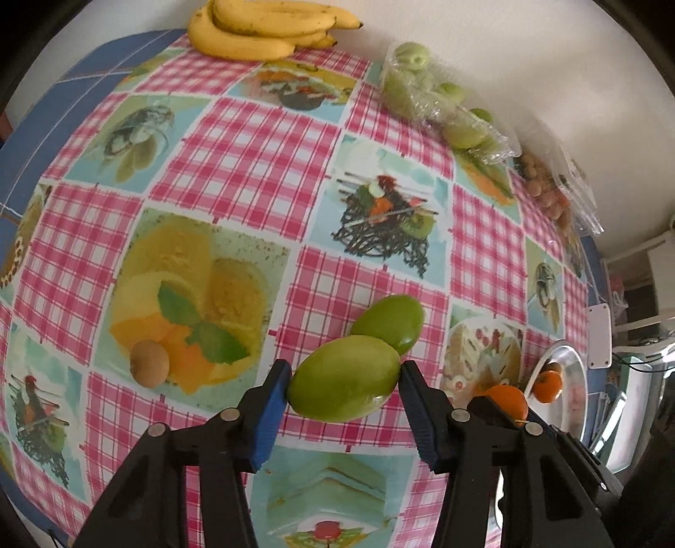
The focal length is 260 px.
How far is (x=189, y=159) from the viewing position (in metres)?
0.153

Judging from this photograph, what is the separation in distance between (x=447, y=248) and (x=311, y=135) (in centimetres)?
15.4

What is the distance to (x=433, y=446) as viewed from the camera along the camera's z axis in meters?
0.064

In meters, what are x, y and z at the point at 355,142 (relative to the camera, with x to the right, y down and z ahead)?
(0.012, -0.137, 0.202)

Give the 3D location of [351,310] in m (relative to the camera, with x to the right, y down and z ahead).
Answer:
(0.006, 0.010, 0.171)

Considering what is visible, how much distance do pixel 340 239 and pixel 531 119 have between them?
40.8 cm

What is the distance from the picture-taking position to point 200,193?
15.2 cm

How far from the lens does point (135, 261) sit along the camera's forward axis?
0.129 m

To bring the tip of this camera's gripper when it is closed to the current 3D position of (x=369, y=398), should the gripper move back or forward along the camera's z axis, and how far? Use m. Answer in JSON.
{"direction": "back", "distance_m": 0.027}

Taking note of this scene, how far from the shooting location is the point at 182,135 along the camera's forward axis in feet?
0.502

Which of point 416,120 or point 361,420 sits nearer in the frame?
point 361,420

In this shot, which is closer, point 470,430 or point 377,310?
point 470,430

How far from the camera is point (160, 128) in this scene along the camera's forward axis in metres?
0.147

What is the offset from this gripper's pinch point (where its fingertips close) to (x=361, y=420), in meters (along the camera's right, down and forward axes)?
(0.013, 0.047, 0.027)

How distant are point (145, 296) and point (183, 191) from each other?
0.077 meters

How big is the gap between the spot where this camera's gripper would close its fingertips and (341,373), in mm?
30

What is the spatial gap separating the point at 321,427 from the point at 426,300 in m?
0.119

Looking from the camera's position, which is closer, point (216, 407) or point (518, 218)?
point (216, 407)

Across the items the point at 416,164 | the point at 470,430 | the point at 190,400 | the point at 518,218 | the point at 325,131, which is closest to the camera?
the point at 470,430

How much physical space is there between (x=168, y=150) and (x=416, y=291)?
0.228 m

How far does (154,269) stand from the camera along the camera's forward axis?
133 mm

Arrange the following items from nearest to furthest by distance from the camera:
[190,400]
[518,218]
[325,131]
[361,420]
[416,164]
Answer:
[190,400] < [361,420] < [325,131] < [416,164] < [518,218]

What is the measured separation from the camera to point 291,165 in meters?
0.178

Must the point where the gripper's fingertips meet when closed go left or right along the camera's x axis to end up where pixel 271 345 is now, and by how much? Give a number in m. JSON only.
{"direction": "left", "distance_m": 0.042}

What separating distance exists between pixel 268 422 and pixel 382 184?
0.194m

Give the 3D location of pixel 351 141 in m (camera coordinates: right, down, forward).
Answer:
(0.008, -0.138, 0.201)

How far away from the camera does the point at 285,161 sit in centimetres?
17.7
